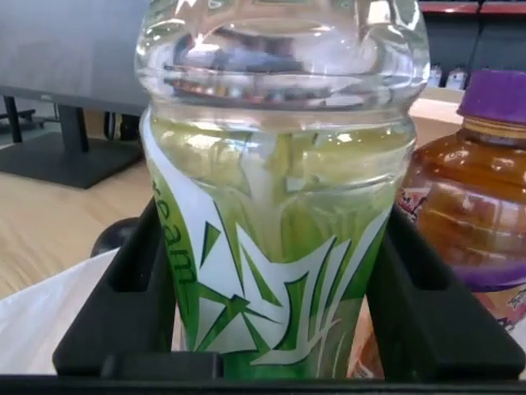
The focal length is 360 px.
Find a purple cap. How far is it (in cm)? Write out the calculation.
Pixel: (510, 97)
Edge pixels: (509, 122), (515, 71)
Size in pixels = √((515 − 509)² + (122 − 71)²) = 51 px
Real size ≈ 1.8 cm
Depth = focal length × real size ÷ size in pixels = 360 × 1.8 ÷ 51 = 12.7 cm
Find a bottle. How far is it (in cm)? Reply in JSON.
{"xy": [486, 199], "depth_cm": 13.1}
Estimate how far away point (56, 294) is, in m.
0.200
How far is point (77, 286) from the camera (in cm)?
21.1
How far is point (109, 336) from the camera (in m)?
0.069
